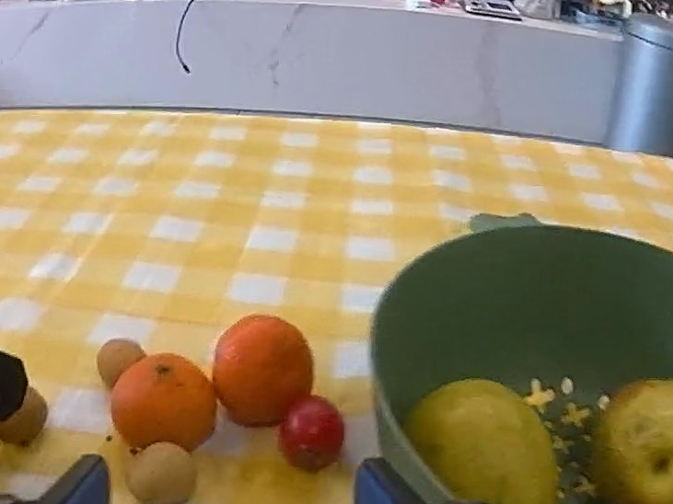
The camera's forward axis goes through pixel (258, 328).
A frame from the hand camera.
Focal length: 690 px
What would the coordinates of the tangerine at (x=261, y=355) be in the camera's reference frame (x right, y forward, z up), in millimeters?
(11, 290, -20)
